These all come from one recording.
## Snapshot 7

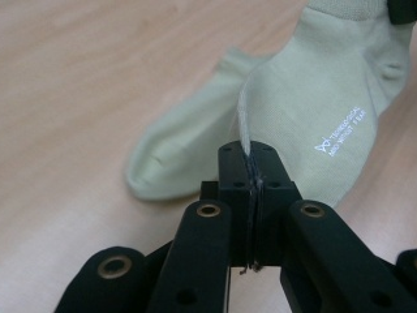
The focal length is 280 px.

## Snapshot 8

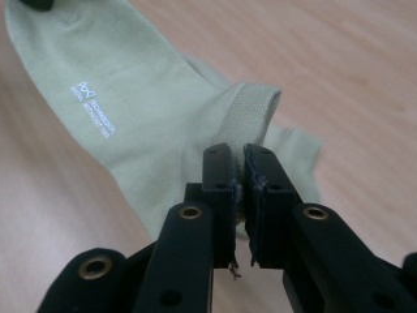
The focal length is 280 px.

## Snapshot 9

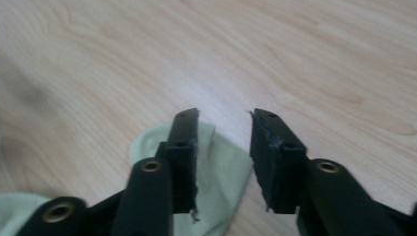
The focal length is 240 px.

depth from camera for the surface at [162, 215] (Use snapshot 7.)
19.9 centimetres

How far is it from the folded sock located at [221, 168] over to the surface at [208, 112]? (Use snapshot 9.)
4.9 centimetres

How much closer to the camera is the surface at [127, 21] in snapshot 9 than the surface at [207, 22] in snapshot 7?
5.8 centimetres

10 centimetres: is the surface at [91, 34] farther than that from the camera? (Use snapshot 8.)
yes

